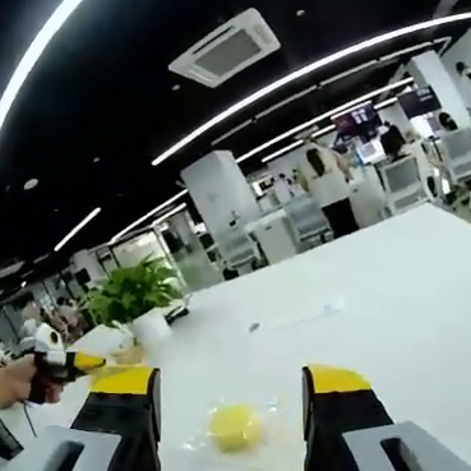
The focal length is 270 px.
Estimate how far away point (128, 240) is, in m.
5.285
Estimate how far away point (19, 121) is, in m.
1.742
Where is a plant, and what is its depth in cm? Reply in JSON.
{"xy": [135, 290], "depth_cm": 90.4}
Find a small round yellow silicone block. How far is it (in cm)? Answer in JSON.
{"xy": [235, 428], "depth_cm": 32.9}
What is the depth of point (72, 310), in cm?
494.0
